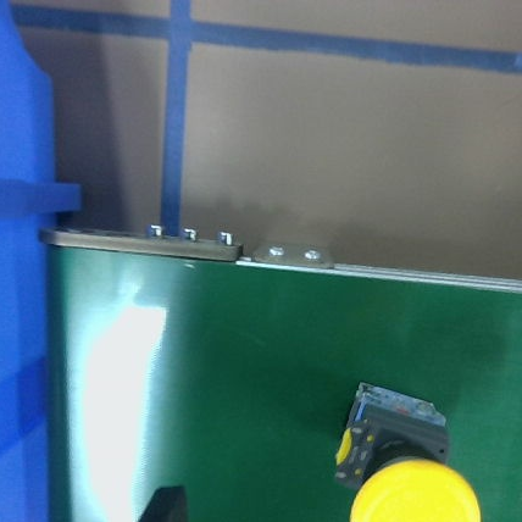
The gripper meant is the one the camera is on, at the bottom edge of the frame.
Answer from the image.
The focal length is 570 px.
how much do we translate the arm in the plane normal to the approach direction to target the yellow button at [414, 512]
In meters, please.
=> 0.019 m right, 0.011 m down.
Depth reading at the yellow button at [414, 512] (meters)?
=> 0.173 m.
